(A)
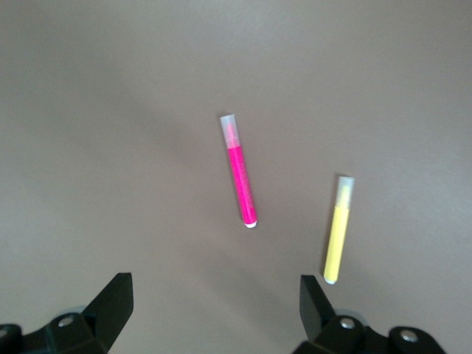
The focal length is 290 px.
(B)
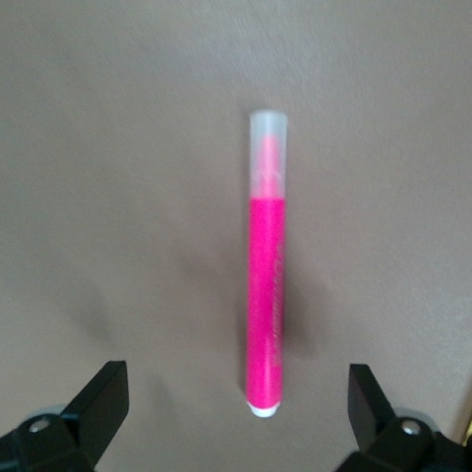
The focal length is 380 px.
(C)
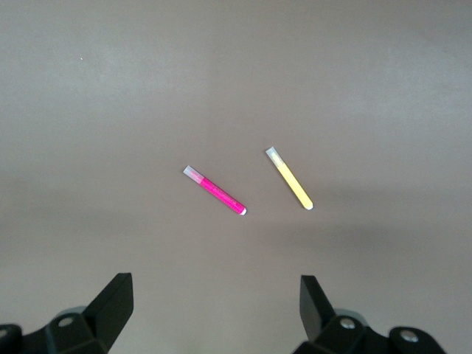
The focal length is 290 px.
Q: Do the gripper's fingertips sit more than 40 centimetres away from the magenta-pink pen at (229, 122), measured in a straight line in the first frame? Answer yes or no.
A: no
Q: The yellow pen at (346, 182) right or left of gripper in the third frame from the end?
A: right
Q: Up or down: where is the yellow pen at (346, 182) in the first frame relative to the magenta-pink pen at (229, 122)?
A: down
